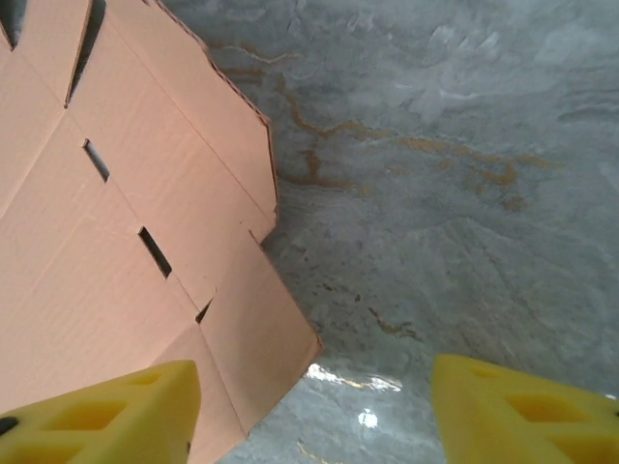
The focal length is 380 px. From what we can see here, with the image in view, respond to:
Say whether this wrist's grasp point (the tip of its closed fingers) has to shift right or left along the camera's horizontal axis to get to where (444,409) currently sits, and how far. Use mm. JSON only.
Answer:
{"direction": "right", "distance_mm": 30}

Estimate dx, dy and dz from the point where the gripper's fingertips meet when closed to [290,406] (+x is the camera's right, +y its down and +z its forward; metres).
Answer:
(-0.008, 0.021, 0.027)

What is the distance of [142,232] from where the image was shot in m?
0.138

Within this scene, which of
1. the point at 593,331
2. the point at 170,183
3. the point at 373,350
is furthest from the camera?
the point at 170,183

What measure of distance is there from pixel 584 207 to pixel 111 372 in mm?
168

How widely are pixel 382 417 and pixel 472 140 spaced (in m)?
0.081

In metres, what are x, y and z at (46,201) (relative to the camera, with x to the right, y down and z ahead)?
(-0.110, -0.013, 0.156)

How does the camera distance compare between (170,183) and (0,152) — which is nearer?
(170,183)

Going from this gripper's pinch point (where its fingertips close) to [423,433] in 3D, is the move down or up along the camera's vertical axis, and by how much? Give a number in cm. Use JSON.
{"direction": "down", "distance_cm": 2.1}

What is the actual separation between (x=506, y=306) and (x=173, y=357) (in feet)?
0.357

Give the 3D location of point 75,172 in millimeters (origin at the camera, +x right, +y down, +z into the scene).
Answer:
(-93, -24, 148)

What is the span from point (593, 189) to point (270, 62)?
0.305ft

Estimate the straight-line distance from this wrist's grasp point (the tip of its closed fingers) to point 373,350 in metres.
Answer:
0.023

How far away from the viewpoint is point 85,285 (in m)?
0.151

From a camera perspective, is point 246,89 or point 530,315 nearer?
point 530,315

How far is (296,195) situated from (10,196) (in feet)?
0.454

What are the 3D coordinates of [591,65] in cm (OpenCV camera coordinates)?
(6.4, -3.8, 8.5)

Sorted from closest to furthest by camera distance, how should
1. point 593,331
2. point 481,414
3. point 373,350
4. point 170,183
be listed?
point 481,414
point 593,331
point 373,350
point 170,183

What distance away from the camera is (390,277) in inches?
4.17

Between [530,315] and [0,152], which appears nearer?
[530,315]

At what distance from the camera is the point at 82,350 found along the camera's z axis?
0.510 feet

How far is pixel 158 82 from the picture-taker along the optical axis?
0.420 feet

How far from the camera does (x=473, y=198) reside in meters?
0.096

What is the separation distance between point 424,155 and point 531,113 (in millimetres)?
26

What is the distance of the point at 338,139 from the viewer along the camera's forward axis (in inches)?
4.27

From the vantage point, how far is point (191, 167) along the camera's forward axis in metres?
0.125

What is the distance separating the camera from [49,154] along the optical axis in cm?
15.3
